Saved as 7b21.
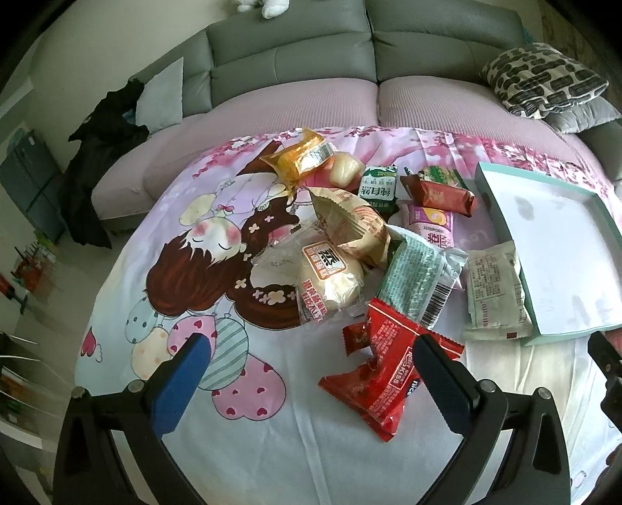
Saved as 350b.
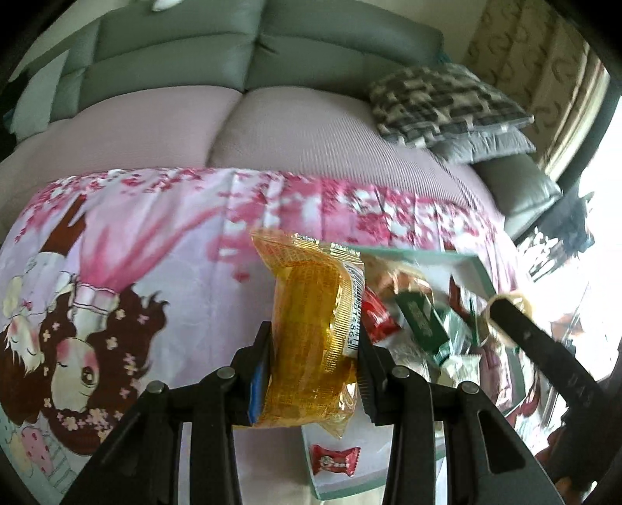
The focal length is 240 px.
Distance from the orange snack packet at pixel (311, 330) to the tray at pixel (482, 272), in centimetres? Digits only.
32.6
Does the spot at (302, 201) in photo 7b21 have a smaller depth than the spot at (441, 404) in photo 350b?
no
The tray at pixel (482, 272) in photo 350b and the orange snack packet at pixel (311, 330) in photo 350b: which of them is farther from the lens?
tray
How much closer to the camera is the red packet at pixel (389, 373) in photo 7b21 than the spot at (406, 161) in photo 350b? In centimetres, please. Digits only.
32.1
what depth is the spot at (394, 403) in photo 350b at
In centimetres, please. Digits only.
6.6
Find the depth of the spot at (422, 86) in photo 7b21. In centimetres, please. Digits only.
51.1
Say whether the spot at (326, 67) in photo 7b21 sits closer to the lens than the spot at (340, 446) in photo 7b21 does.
no
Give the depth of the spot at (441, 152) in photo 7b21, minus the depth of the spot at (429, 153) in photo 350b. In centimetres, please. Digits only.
-19.0
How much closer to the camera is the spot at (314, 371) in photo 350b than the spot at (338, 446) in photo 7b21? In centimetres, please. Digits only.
4.8
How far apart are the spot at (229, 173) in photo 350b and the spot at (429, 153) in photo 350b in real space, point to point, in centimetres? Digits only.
46.9
